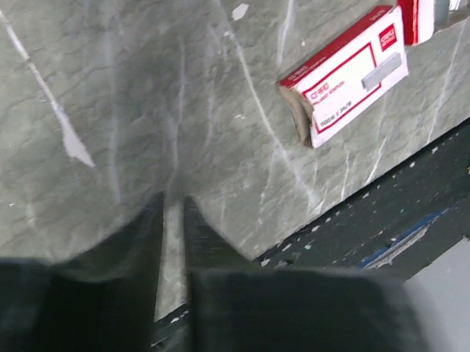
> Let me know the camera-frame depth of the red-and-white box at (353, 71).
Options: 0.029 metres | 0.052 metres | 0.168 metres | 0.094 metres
0.168 metres
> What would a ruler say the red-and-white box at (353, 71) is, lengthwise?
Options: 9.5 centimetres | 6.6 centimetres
6.6 centimetres
